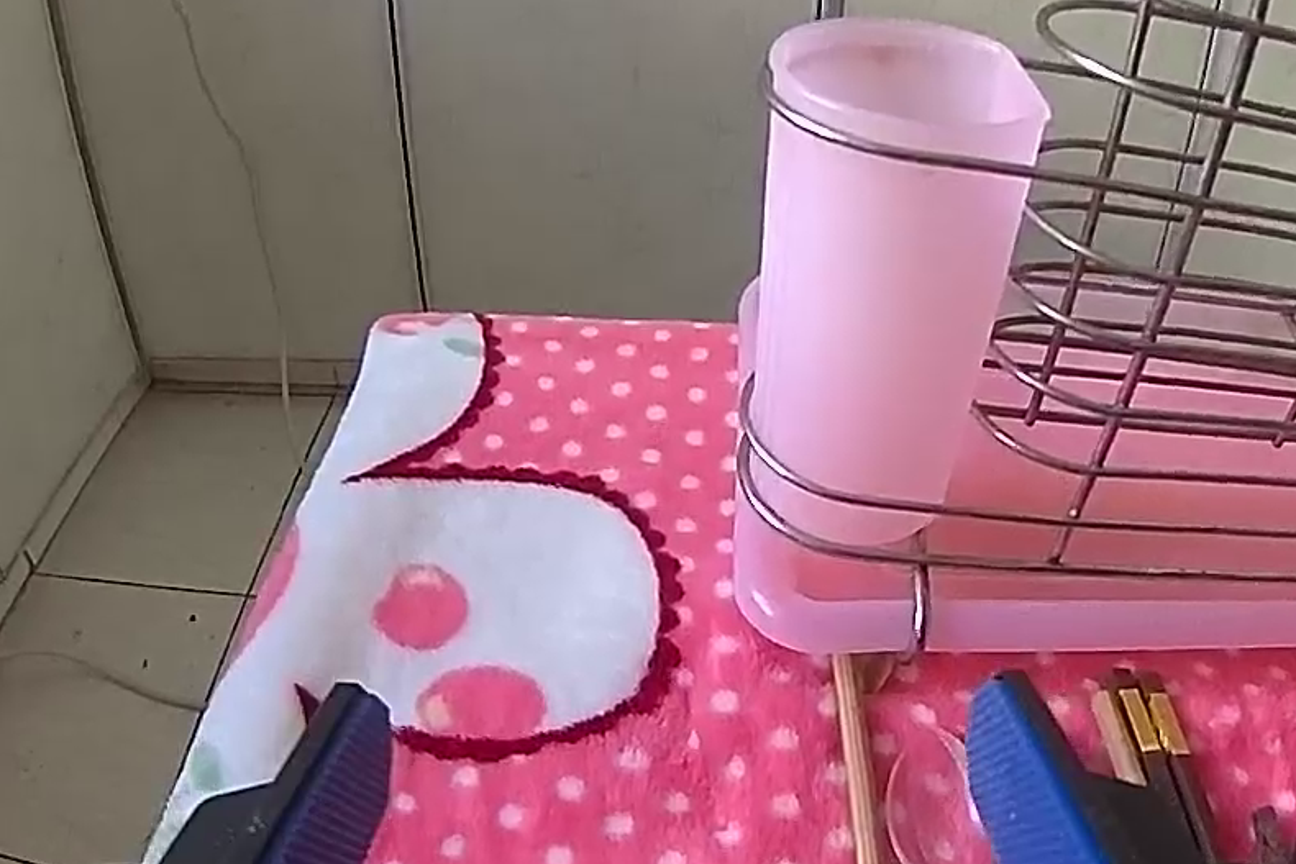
Because of the pink cup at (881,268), which side of the frame is the risky lane, right or left?

right

Suppose a robot drags the pink cup a little to the right. Relative to the image, is that away from the centre or toward the centre?

away from the centre

